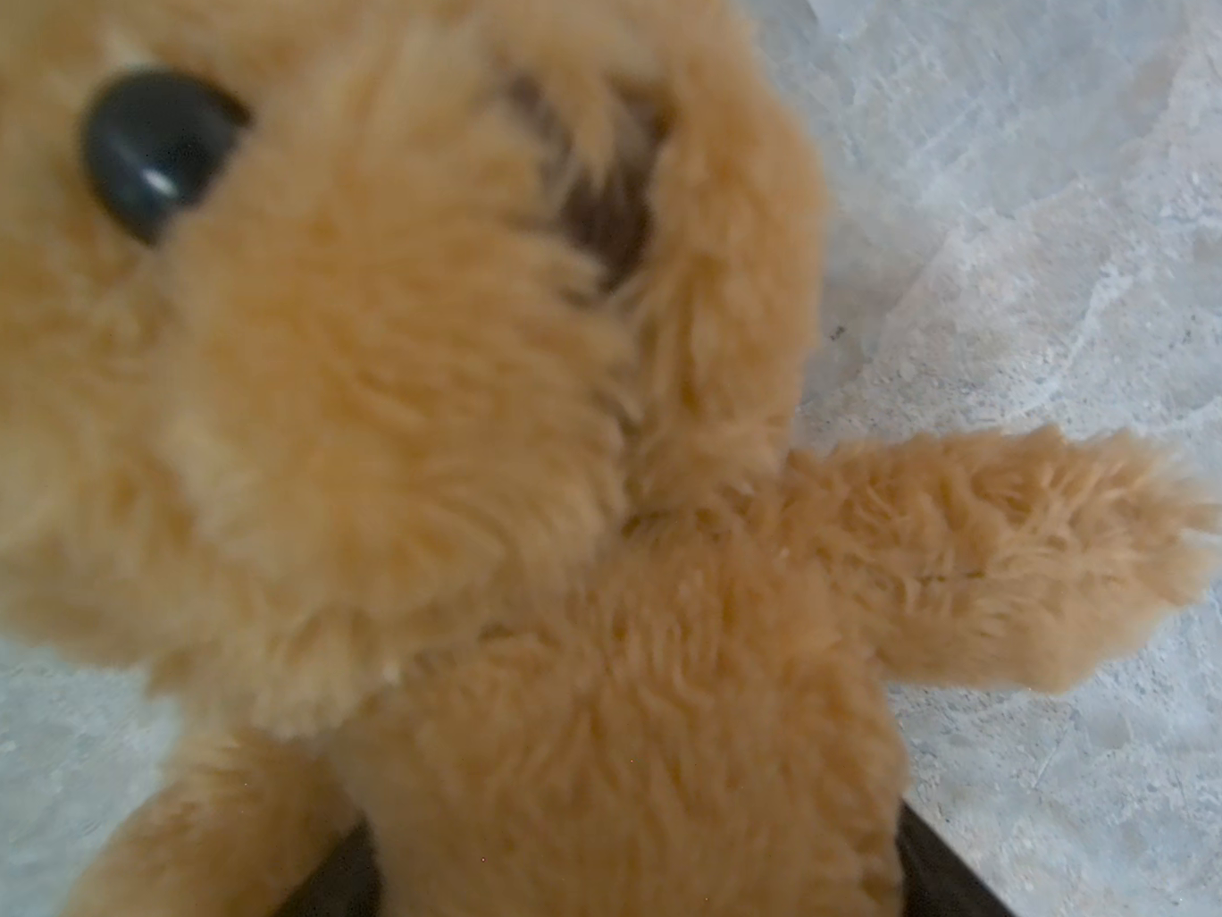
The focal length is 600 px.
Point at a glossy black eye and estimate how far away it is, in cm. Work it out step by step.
Location: (163, 125)
Edge pixels: (106, 210), (194, 77)
Apparent size = √((194 - 106)² + (210 - 77)²) = 159 px
Physical size ≈ 1.4 cm
Distance from the camera = focal length · physical size / apparent size = 600 · 1.4 / 159 = 5.3 cm
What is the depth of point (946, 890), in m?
0.069
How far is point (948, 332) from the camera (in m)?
0.159
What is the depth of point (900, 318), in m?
0.156
